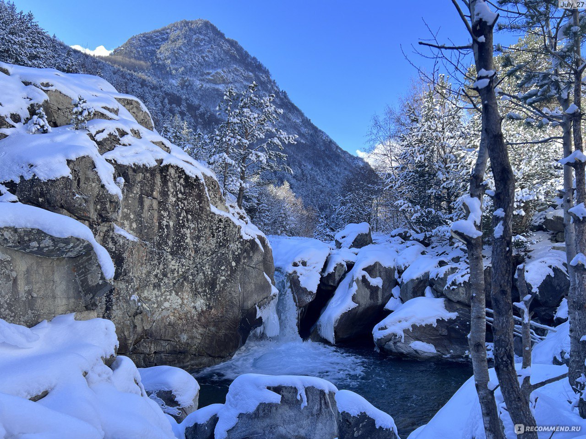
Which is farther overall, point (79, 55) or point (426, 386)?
point (79, 55)

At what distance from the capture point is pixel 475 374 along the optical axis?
10.3 ft

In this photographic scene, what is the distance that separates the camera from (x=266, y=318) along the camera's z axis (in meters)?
12.8

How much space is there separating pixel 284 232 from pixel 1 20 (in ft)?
69.1

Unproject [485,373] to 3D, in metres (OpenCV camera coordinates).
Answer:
(1.68, 1.35, 3.09)

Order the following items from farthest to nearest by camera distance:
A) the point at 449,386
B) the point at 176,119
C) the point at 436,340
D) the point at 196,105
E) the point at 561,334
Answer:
the point at 196,105 → the point at 176,119 → the point at 436,340 → the point at 449,386 → the point at 561,334

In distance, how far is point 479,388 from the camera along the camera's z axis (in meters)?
3.08

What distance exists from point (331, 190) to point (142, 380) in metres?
56.4

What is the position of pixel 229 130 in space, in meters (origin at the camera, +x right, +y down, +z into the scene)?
(-3.02, -4.23, 16.72)

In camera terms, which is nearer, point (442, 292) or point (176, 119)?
point (442, 292)

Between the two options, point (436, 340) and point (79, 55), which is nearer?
point (436, 340)

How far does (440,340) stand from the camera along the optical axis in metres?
11.2

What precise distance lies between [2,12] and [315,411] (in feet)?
78.4

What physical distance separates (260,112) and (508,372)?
56.3 feet

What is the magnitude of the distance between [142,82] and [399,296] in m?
72.5

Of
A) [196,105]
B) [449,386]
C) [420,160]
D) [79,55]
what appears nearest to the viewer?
[449,386]

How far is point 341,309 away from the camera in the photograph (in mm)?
13008

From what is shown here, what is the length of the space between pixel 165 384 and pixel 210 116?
77.3m

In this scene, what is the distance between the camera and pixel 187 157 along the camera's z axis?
11.4 metres

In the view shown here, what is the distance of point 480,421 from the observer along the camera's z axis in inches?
147

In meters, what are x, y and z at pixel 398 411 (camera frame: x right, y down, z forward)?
(2.47, 4.50, 8.29)

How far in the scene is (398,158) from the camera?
16266 mm

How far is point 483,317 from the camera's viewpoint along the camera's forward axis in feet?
10.4
